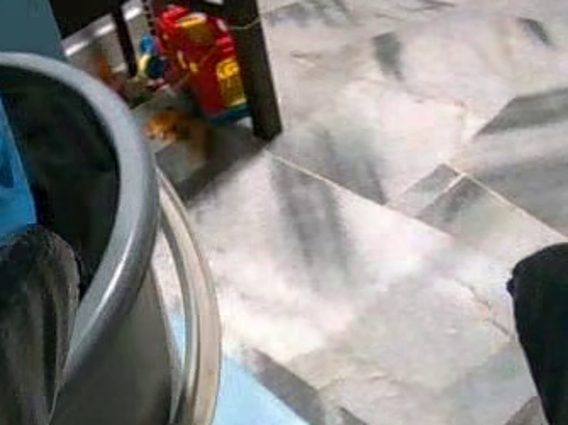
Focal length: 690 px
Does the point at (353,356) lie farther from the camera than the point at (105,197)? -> yes
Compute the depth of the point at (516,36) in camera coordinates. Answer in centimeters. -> Its depth is about 132.9 centimetres.
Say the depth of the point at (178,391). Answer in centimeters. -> Around 38.1 centimetres.
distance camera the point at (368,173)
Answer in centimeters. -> That's 112.6 centimetres.
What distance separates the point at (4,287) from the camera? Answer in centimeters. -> Close to 7.7 centimetres.
